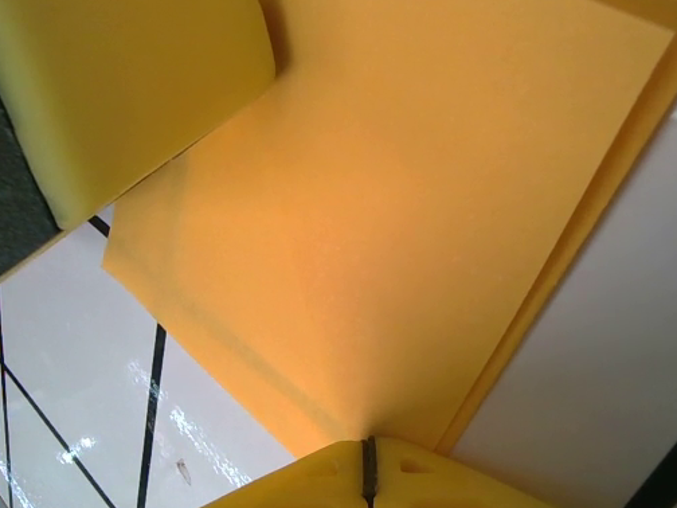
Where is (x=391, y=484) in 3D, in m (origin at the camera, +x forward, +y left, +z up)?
(0.072, -0.007, -0.032)

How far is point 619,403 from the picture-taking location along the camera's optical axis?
0.209ft

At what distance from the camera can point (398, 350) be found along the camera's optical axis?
8.4cm

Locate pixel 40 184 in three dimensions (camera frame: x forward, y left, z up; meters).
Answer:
(0.062, 0.034, 0.008)

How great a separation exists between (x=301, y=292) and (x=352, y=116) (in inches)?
1.29

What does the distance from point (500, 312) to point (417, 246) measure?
15 mm

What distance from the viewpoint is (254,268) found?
10.3 cm

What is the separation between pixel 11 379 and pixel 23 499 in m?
0.07

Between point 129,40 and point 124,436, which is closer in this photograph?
point 129,40

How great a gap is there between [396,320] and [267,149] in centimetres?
3.7

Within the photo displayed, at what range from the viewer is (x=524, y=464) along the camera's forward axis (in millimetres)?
74

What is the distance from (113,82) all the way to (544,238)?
5.5 centimetres

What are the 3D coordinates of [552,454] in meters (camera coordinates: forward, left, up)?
(0.071, -0.030, -0.028)

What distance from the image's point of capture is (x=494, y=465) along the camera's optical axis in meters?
0.08

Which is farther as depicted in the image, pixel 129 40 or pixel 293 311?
pixel 293 311

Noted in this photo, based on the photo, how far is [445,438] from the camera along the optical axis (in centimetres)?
8.2

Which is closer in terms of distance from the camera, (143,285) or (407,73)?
(407,73)

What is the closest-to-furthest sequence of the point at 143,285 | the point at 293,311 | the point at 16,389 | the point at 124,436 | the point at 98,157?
the point at 98,157
the point at 293,311
the point at 143,285
the point at 124,436
the point at 16,389

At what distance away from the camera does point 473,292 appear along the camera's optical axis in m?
0.07

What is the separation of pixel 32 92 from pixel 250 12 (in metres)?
0.03

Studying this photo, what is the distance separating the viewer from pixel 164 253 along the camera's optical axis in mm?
122

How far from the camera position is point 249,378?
0.11 m

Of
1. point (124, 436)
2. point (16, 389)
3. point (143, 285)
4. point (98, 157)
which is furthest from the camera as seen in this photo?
point (16, 389)
